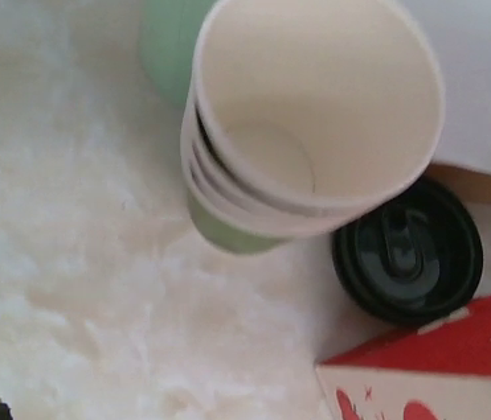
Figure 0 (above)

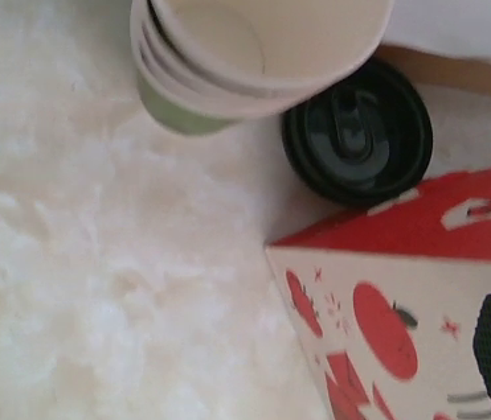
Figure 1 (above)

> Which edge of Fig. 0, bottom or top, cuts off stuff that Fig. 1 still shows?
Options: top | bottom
bottom
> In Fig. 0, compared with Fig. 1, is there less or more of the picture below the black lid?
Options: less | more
less
